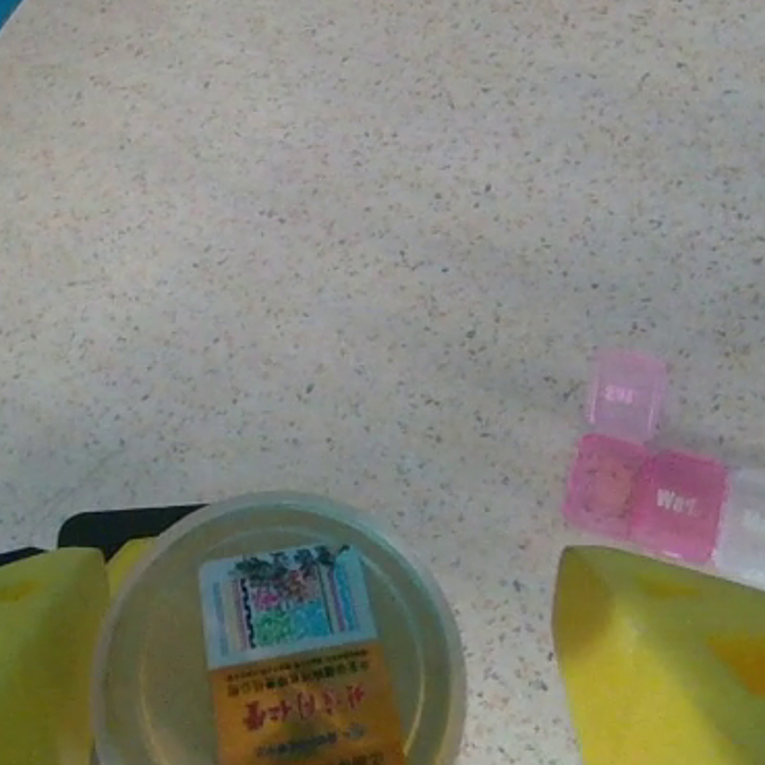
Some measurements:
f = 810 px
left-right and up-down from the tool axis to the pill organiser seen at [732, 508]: 6.1 inches right, then 5.5 inches down
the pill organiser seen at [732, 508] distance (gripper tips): 10.6 inches
